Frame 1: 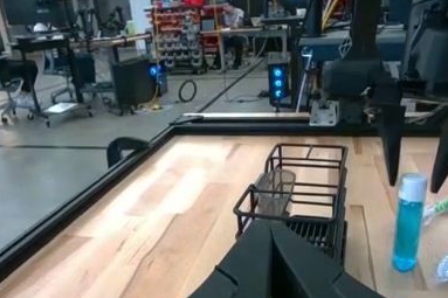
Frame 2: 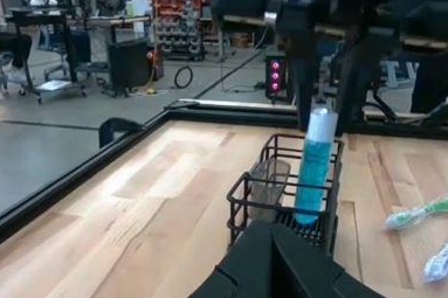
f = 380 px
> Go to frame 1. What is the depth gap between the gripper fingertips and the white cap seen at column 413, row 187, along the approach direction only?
236 mm
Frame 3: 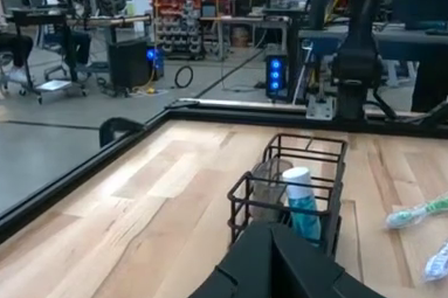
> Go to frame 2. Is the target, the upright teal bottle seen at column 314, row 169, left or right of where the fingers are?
Right
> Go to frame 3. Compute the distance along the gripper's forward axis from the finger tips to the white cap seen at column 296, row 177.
241 mm
